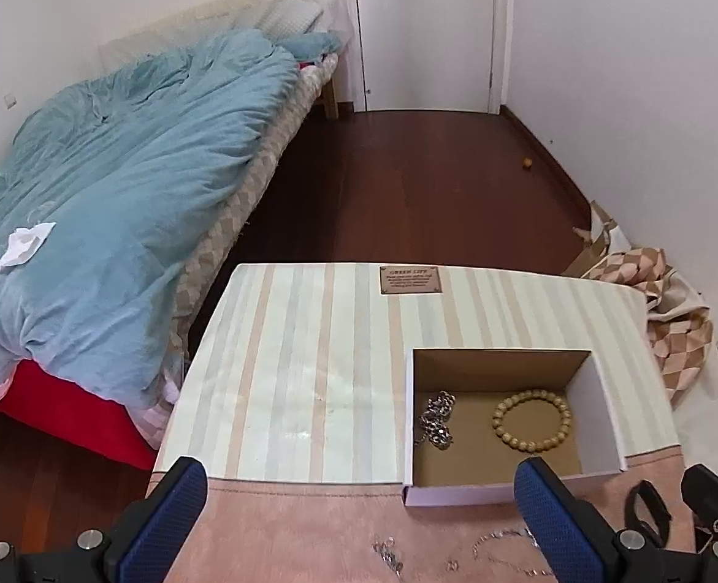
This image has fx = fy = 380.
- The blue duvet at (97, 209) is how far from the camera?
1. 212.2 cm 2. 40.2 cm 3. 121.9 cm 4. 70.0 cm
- 2. 40.2 cm
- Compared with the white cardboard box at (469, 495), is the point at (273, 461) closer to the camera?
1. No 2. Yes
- 1. No
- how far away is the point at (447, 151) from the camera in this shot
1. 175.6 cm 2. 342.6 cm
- 1. 175.6 cm
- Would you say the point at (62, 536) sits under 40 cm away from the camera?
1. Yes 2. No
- 2. No
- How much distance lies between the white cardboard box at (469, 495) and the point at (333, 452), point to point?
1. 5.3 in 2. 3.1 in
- 1. 5.3 in
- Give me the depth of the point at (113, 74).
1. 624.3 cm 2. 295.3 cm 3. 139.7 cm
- 3. 139.7 cm
